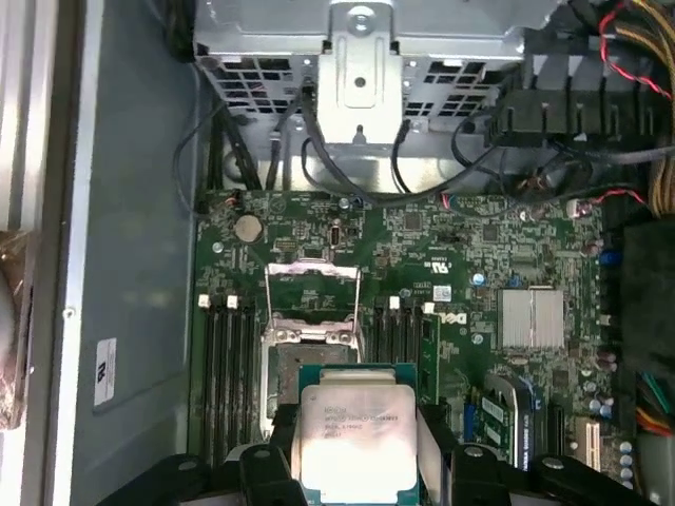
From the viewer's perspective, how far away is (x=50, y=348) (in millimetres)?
163

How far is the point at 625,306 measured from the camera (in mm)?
279

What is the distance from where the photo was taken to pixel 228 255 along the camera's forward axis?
1.033ft

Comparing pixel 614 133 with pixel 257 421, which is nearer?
pixel 614 133

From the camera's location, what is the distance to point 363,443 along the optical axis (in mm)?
154

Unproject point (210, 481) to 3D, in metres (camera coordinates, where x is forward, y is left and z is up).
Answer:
(0.103, 0.031, -0.055)

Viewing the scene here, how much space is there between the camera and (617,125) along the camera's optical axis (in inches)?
9.56

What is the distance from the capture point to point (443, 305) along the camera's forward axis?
310mm

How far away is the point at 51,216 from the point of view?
0.166 m

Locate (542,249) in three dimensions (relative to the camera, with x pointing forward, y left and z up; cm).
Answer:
(31.1, -15.5, 0.6)

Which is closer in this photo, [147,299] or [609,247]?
[147,299]

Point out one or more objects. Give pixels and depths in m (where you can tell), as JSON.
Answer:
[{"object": "cpu cover", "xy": [312, 270]}, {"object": "silver heatsink", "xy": [529, 317], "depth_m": 0.299}]

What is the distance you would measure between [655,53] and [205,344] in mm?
340

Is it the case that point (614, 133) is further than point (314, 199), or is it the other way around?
point (314, 199)

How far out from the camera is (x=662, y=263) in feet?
0.823

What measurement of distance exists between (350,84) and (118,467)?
0.244 m

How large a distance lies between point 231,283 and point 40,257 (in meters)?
0.155

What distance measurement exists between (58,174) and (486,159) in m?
0.258
